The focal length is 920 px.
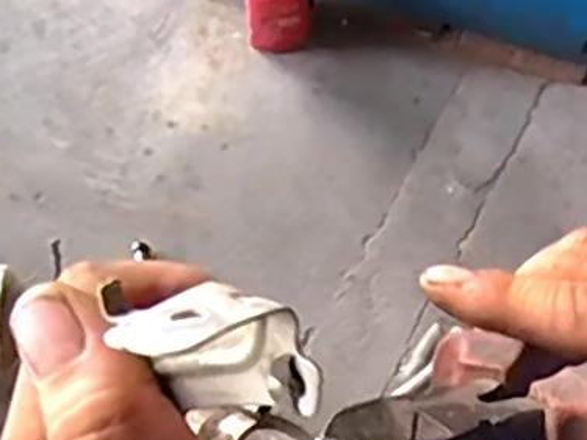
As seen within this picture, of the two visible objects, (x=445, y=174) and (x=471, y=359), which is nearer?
(x=471, y=359)

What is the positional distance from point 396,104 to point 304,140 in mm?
174

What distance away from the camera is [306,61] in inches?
60.19

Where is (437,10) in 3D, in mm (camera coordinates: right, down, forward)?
(236, -345, 1489)

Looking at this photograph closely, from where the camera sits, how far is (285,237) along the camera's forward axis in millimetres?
1436

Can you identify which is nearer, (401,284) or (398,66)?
(401,284)

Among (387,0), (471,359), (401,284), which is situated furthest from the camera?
(387,0)

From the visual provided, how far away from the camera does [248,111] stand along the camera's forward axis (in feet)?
4.93

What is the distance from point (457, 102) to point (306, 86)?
0.25 metres

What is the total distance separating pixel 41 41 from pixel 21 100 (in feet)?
0.38

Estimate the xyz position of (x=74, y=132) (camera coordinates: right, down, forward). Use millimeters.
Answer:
(-358, -144, 1531)

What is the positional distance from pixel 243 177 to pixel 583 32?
590 mm

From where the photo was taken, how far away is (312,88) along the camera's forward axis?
1.51 metres

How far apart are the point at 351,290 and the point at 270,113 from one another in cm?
32.5

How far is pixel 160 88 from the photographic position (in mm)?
1544

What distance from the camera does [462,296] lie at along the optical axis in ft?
0.86

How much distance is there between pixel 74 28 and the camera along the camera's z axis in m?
1.61

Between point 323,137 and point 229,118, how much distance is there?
157mm

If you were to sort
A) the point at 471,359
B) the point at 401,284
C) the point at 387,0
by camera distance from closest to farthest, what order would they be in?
the point at 471,359 → the point at 401,284 → the point at 387,0

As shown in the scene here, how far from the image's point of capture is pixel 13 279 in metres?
1.26

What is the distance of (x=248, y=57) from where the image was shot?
1.53 m

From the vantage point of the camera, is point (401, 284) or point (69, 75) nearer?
point (401, 284)

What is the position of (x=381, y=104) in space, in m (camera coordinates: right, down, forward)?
(0.146, -0.193, 1.517)
